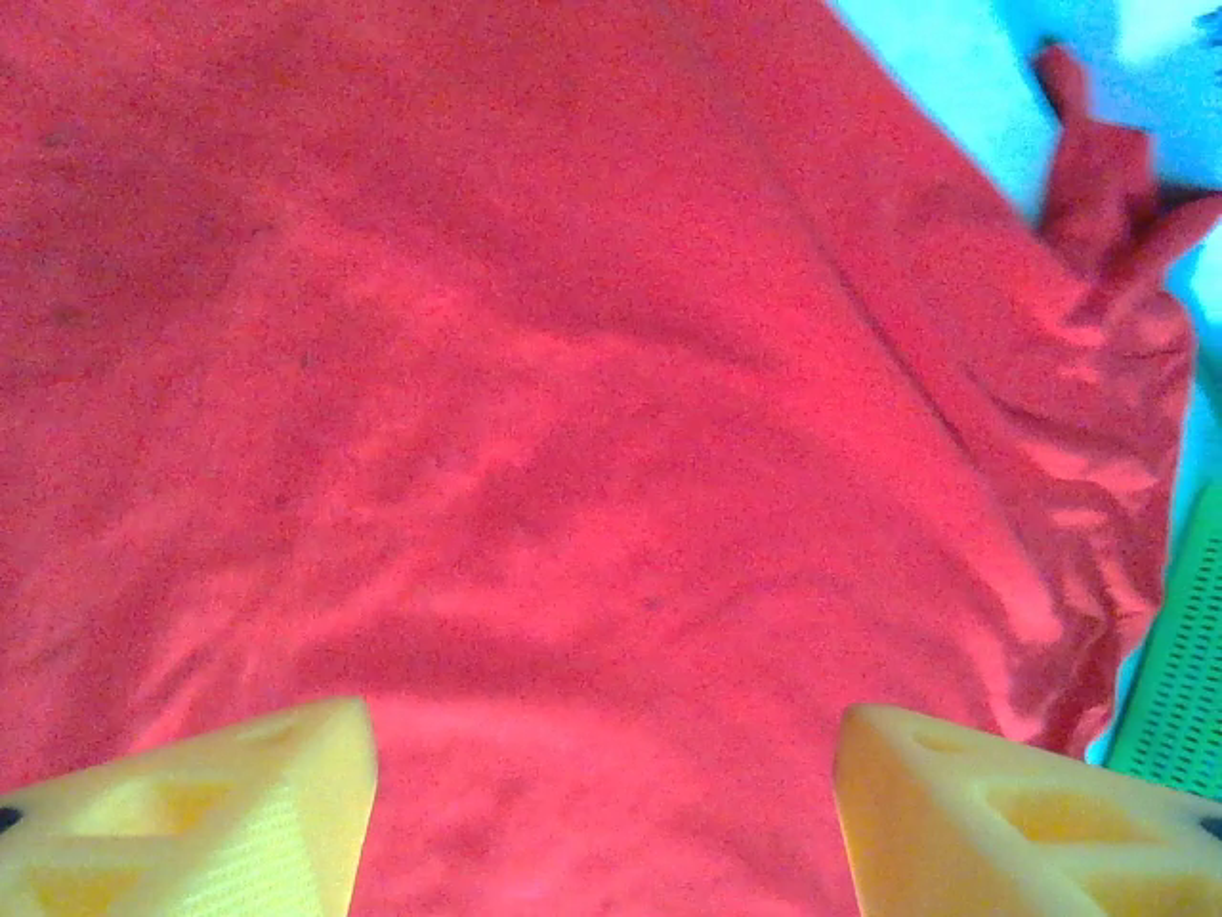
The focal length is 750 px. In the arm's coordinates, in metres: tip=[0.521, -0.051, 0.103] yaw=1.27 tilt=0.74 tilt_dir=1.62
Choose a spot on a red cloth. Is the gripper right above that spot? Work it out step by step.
Red cloth: pixel (569, 383)
Where the gripper would land: (341, 558)
Error right in the image ≈ 0.058 m
Error up in the image ≈ 0.034 m
Image right, in the arm's axes = (cos(yaw), sin(yaw)) = (cos(1.27), sin(1.27)) = (0.296, 0.955)
Image up, in the arm's axes = (-sin(yaw), cos(yaw)) = (-0.955, 0.296)
Move = error right × image right + error up × image up = 0.058 × (0.296, 0.955) + 0.034 × (-0.955, 0.296) = (-0.015, 0.065) m
Target = tip + move = (0.521, -0.051) + (-0.015, 0.065) = (0.506, 0.014) m
Length of the move = √((-0.015)² + 0.065²) = 0.067 m
Lined up (within 0.02 m)? 0.067 ≥ 0.02, so no
